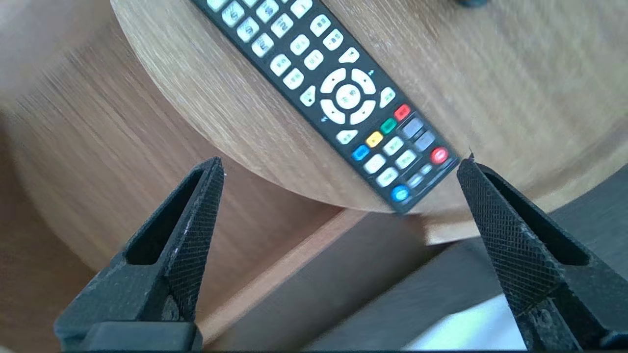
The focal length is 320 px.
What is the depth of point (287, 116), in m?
0.191
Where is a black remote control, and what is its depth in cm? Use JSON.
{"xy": [286, 33], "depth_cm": 16.6}
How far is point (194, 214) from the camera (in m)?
0.087
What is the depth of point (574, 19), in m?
0.189
